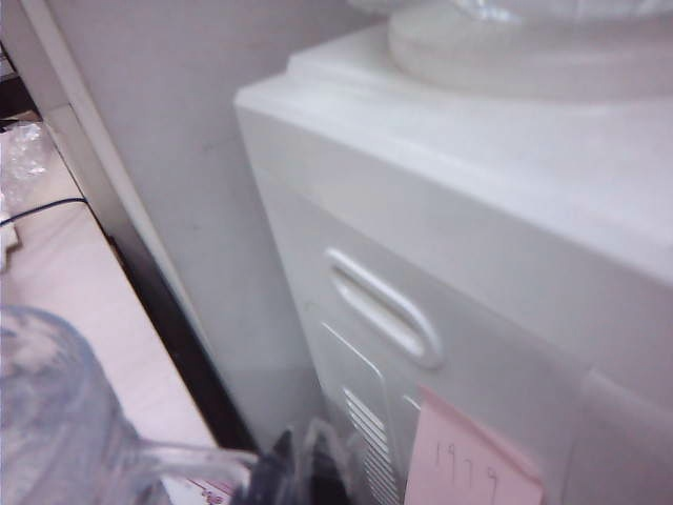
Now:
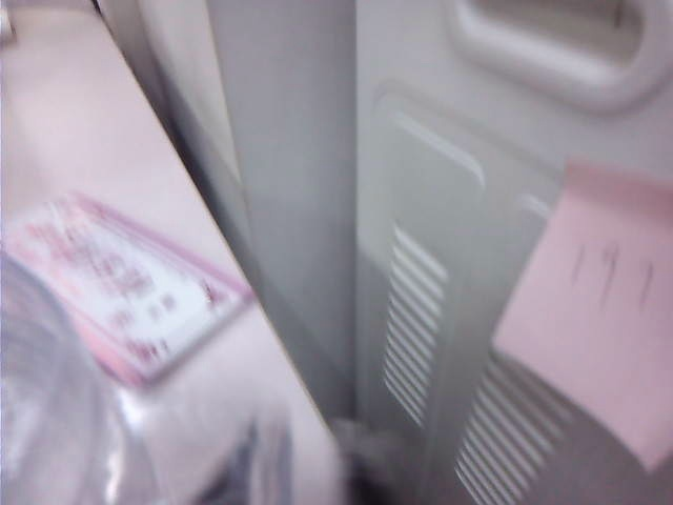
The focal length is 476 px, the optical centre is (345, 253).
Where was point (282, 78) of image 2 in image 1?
[239, 294]
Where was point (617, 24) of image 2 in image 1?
[411, 328]
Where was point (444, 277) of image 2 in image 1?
[382, 427]
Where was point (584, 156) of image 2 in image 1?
[424, 386]
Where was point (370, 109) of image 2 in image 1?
[305, 312]
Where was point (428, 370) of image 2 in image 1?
[395, 490]
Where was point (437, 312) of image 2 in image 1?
[386, 450]
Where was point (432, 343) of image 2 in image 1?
[391, 470]
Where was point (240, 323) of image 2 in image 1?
out of view
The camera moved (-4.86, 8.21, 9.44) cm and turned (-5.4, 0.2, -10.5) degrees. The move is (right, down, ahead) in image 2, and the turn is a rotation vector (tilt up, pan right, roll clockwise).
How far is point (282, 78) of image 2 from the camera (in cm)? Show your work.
Match in image 1: (239, 294)
Lens distortion: small
With the camera's turn undone = (239, 294) rotated by (5.4, -0.2, 10.5) degrees = (236, 229)
Parallax in y = 229 - 78 = 151 px
Pixels from centre = 229 - 253 = -24 px
Depth = (focal length · move down - pixels from centre · move ahead) / parallax = (476 · 8.21 - (-24) · 9.44) / 151 = (3907.96 - (-226.56)) / 151 = 4134.52 / 151 = 27.4 cm
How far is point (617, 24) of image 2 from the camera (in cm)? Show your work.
Match in image 1: (411, 328)
Lens distortion: small
With the camera's turn undone = (411, 328) rotated by (5.4, -0.2, 10.5) degrees = (398, 293)
Parallax in y = 293 - 24 = 269 px
Pixels from centre = 293 - 253 = 40 px
Depth = (focal length · move down - pixels from centre · move ahead) / parallax = (476 · 8.21 - 40 · 9.44) / 269 = (3907.96 - 377.6) / 269 = 3530.36 / 269 = 13.1 cm
